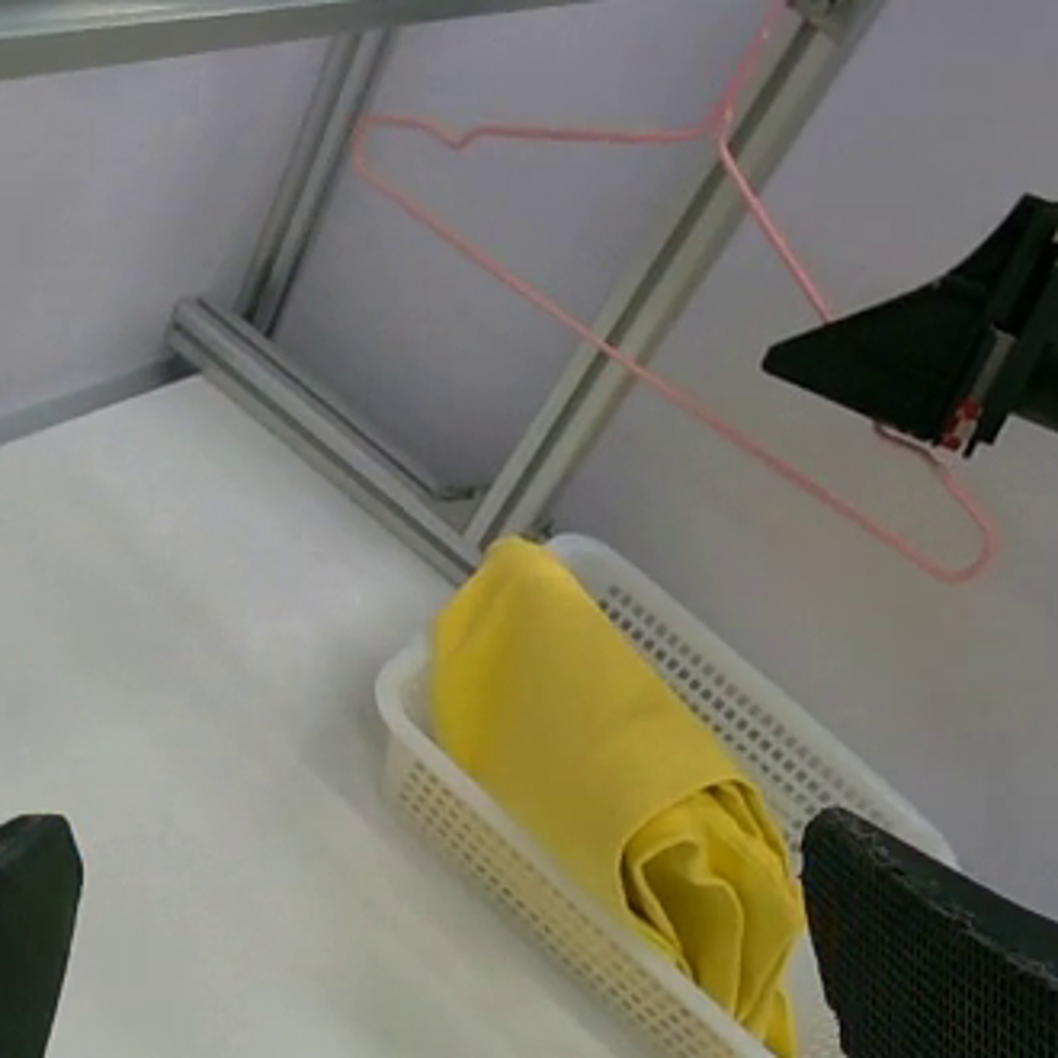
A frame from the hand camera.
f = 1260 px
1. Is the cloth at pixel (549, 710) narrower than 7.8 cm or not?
no
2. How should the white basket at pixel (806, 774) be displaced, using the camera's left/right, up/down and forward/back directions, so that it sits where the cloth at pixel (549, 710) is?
left: 19.6 cm, up: 4.8 cm, back: 20.1 cm
